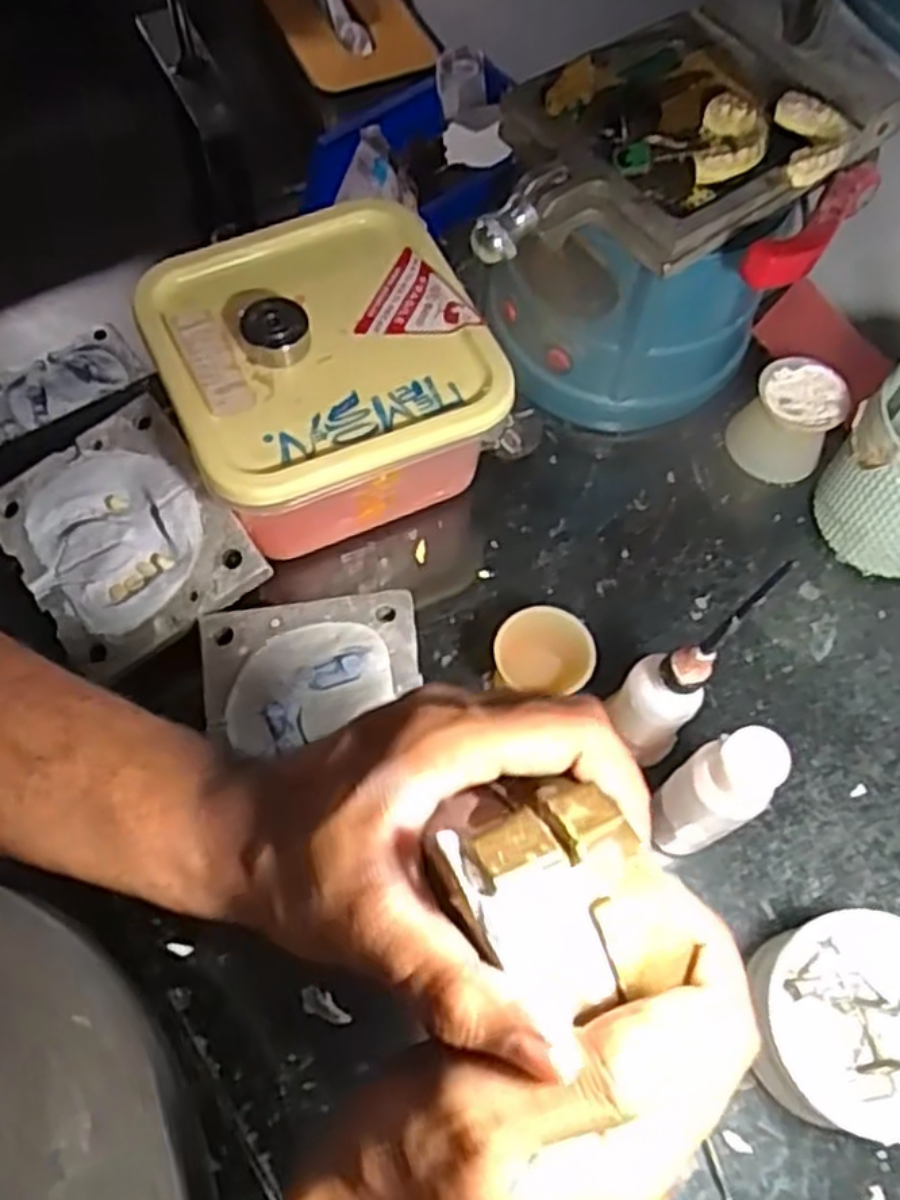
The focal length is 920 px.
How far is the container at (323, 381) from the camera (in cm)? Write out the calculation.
Edges: (186, 441), (486, 323)
True size ≈ 18.9 cm
Size in pixels = sqrt((486 - 186)^2 + (441 - 323)^2) = 322 px
Depth = focal length * true size / size in pixels = 920 * 18.9 / 322 = 54.0 cm
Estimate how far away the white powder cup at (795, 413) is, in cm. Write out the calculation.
Edges: (825, 365), (752, 477)
True size ≈ 8.5 cm
Size in pixels = sqrt((825 - 752)^2 + (477 - 365)^2) = 134 px
Depth = focal length * true size / size in pixels = 920 * 8.5 / 134 = 58.4 cm
